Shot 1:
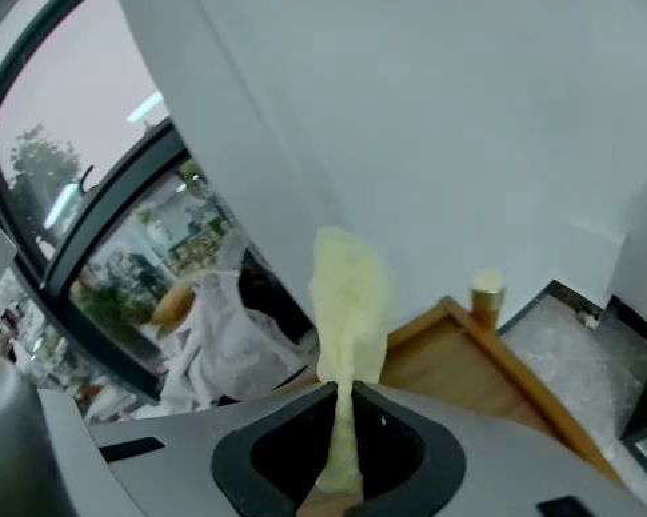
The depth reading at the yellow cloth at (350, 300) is 13 centimeters.
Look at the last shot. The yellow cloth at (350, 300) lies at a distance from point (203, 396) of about 48 centimeters.
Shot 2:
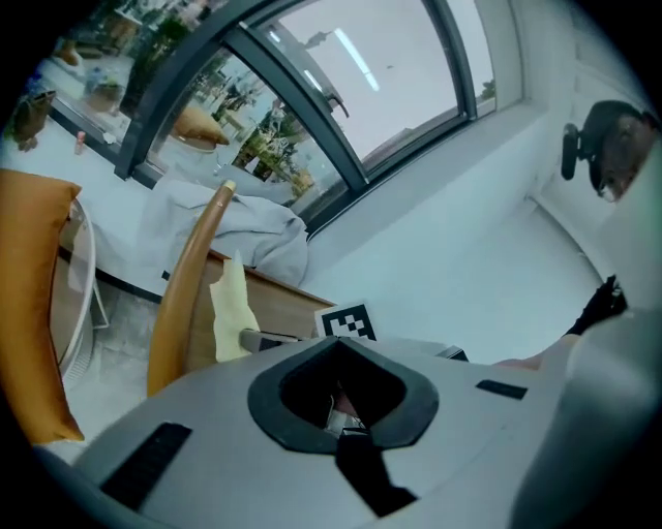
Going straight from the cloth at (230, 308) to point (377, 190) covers 76 centimeters.
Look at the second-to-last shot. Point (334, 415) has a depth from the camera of 9 centimeters.
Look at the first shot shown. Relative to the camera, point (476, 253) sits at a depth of 41 centimeters.
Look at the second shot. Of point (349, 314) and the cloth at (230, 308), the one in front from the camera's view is point (349, 314).
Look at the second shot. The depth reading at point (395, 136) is 62 centimeters.
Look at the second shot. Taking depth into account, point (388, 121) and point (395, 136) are 9 centimeters apart.
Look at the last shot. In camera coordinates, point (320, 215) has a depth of 85 centimeters.
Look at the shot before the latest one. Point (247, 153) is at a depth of 23 centimeters.
